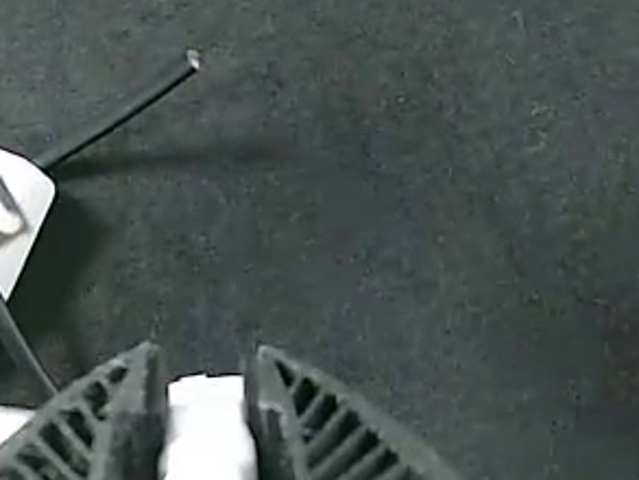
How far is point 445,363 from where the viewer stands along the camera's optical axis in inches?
8.76

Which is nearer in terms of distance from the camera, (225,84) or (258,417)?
(258,417)

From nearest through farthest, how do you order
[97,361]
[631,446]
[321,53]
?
[631,446]
[97,361]
[321,53]

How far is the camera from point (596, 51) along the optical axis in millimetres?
244

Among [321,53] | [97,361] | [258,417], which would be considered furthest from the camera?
[321,53]

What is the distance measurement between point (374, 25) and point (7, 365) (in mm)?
124

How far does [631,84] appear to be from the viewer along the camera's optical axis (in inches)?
9.44

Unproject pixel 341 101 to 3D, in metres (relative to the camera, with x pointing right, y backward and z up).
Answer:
(0.005, -0.248, 0.035)

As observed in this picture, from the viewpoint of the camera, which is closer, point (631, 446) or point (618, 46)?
point (631, 446)

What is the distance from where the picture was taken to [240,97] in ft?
0.825

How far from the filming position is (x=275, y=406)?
121mm

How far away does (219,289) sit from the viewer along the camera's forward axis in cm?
23.5

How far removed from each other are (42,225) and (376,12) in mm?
101

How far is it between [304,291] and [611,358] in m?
0.070

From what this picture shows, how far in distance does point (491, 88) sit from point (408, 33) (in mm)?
26

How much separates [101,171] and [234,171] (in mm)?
34

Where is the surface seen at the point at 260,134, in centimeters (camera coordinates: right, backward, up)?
(-1.5, -24.7, 2.6)

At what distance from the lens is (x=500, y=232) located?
9.11 inches

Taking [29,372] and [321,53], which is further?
[321,53]

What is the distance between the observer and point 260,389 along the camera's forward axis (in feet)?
0.410

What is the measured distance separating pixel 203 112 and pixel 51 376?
0.076 m

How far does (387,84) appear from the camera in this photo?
0.248m

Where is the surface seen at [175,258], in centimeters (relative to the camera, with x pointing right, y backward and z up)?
(-3.5, -23.9, -0.5)
